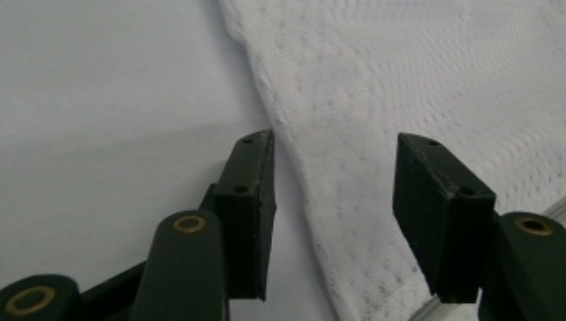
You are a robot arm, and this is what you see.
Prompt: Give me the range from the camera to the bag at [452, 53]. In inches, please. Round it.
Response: 8

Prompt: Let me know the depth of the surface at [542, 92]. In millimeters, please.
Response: 237

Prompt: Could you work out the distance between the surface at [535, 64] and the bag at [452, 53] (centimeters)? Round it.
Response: 10

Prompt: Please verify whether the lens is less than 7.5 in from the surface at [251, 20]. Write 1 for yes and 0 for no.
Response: 1

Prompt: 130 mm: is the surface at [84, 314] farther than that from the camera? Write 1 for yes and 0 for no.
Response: 0

